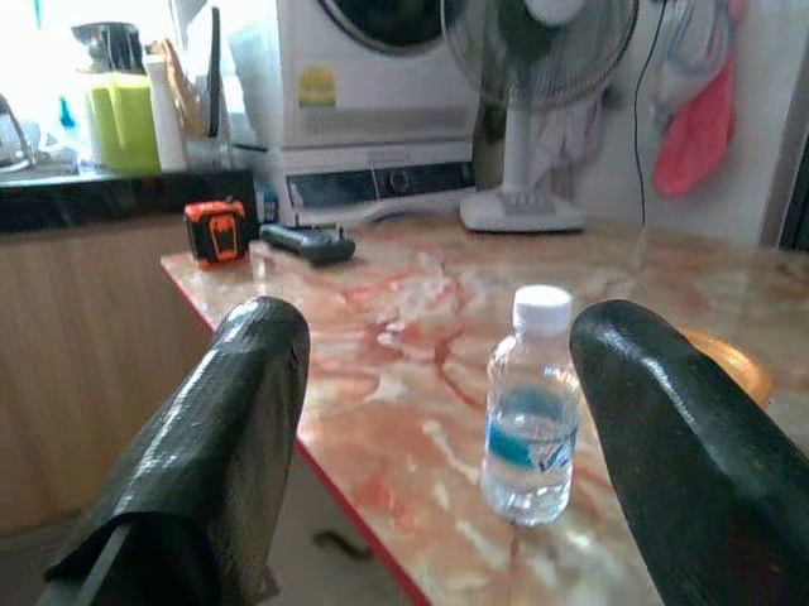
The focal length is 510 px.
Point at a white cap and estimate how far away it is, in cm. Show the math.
Pixel: (544, 306)
Endpoints: (513, 311), (571, 311)
Span in pixels = 571 - 513 = 58 px
Actual span: about 3.0 cm
Depth = focal length * actual span / span in pixels = 510 * 3.0 / 58 = 26.4 cm
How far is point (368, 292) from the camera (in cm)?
68.5
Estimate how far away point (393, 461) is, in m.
0.366
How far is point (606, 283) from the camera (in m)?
0.711
